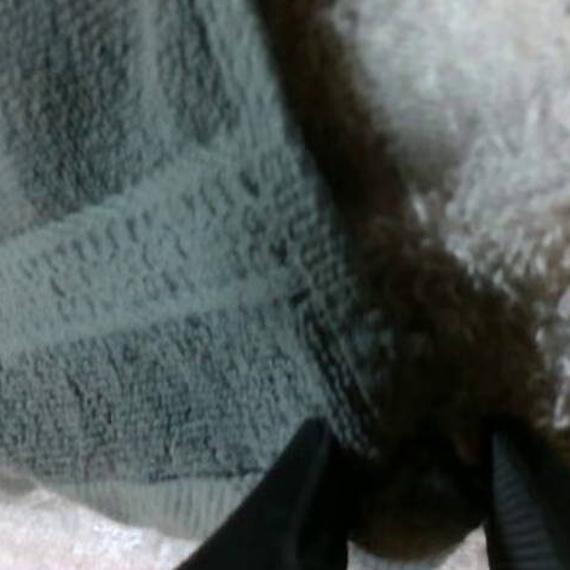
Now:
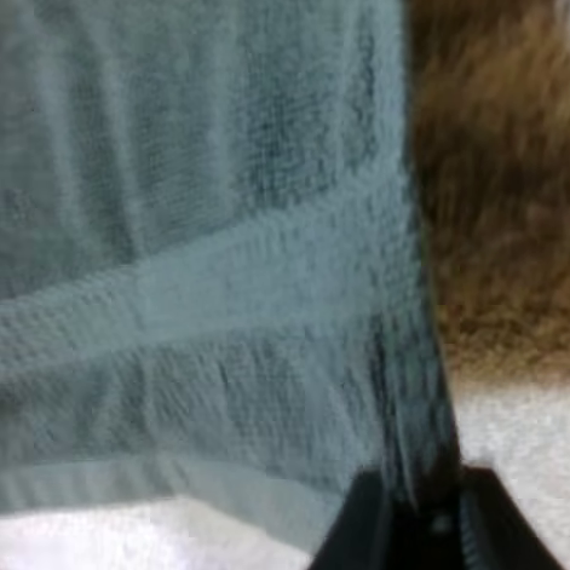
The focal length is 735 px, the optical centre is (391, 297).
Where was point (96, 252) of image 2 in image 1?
out of view
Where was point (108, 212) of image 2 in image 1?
out of view
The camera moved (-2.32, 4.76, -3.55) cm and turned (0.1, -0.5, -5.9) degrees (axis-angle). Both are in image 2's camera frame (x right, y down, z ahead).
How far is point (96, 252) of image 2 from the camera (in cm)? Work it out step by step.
In image 1: out of view, so can't triangulate
Depth by eye ≈ 20.0 cm
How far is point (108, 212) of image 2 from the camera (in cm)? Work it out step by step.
In image 1: out of view, so can't triangulate
Depth by eye ≈ 19.3 cm
